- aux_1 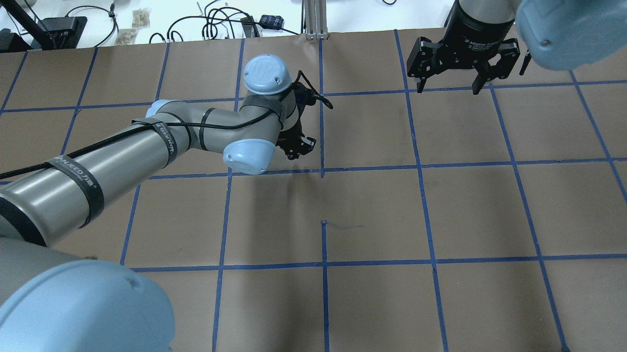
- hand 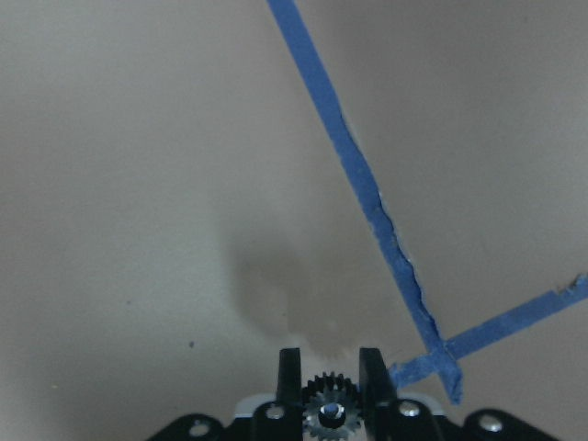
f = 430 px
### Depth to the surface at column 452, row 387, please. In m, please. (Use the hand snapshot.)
0.183 m

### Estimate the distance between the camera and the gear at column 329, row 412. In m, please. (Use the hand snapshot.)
0.145 m

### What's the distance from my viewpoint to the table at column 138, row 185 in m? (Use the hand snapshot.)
0.175 m

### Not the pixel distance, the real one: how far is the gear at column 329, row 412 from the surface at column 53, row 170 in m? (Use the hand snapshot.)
0.143 m

